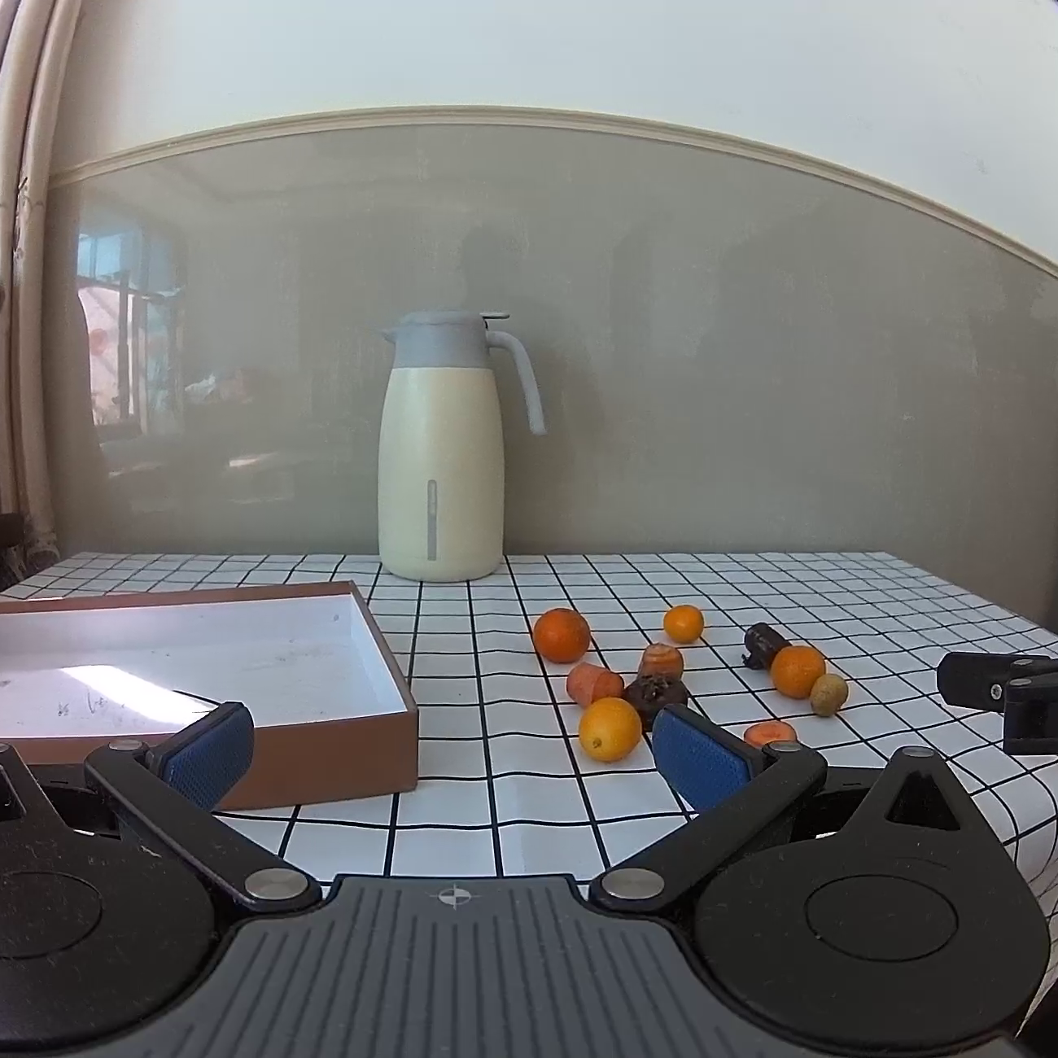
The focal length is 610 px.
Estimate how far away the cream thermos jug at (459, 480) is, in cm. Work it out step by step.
Real size ≈ 26.5 cm
Edge pixels: (455, 580), (467, 311)
Size in the image = √((467 − 455)² + (580 − 311)²) = 269 px
Distance = focal length × real size ÷ size in the image = 610 × 26.5 ÷ 269 = 60.1 cm
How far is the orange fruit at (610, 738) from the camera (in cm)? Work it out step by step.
Real size ≈ 3.4 cm
Edge pixels: (610, 697), (610, 762)
Size in the image = 762 − 697 = 65 px
Distance = focal length × real size ÷ size in the image = 610 × 3.4 ÷ 65 = 31.9 cm
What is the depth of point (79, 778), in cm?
8.3
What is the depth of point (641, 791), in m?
0.28
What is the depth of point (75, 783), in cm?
8.1
